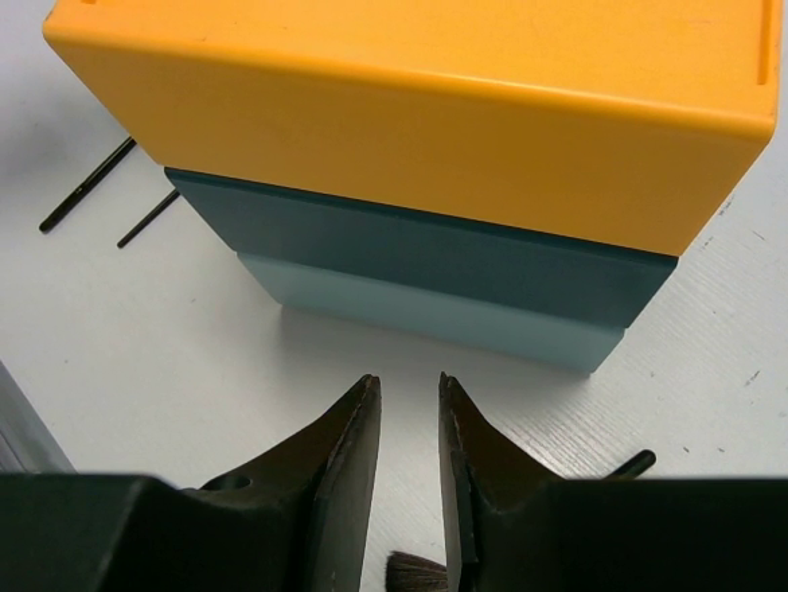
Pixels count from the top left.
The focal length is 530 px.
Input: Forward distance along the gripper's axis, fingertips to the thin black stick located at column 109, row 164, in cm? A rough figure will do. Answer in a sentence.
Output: The gripper's remaining advance to be level with the thin black stick located at column 109, row 164 is 31 cm.
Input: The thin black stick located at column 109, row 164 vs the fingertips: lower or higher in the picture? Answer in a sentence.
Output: In the picture, the thin black stick located at column 109, row 164 appears higher than the fingertips.
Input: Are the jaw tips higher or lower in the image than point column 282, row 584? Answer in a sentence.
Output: The jaw tips are higher in the image.
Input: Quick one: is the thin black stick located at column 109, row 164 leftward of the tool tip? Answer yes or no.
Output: yes
